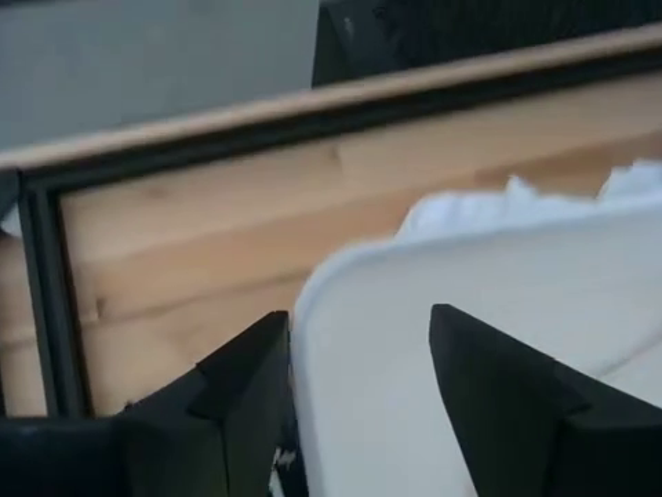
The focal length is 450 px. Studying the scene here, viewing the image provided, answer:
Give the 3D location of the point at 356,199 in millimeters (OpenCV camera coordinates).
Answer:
(20, -39, 357)

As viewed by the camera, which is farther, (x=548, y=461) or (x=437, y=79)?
(x=437, y=79)

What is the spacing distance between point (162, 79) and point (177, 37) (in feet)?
0.476

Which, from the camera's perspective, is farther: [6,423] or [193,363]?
[193,363]

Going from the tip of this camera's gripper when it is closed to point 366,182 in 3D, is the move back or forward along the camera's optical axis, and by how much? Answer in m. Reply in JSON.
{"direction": "forward", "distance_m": 0.251}

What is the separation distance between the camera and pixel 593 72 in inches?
15.53

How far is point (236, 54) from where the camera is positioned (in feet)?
4.403

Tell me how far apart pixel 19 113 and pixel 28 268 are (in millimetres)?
1222

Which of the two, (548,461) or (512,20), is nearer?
(548,461)

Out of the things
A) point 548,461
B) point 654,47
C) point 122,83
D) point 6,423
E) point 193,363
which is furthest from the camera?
point 122,83

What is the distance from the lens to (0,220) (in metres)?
0.311

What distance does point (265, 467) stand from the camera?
0.080 m

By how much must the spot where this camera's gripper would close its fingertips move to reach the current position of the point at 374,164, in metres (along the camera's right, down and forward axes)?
(0.027, -0.088, 0.255)

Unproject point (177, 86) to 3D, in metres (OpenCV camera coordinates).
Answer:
(-0.453, -0.477, 1.305)

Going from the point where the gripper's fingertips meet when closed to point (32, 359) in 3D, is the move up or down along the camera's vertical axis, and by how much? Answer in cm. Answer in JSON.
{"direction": "down", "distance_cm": 5.8}

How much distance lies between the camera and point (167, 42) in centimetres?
133.2

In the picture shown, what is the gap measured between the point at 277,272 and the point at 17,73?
1376 mm

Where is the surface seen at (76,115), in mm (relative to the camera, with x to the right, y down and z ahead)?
(-729, -381, 1259)

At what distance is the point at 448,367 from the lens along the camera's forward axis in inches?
3.67

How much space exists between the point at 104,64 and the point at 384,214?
4.230 ft

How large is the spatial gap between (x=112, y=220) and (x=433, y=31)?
0.546m

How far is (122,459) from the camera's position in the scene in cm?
3.4

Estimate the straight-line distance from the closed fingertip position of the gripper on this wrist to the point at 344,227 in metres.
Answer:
0.244

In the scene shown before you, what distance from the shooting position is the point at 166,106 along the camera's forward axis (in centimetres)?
128.8

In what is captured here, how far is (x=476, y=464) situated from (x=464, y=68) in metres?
0.370

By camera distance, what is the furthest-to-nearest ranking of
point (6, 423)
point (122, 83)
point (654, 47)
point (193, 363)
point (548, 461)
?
point (122, 83) → point (654, 47) → point (193, 363) → point (548, 461) → point (6, 423)

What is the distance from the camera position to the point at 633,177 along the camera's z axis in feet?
1.236
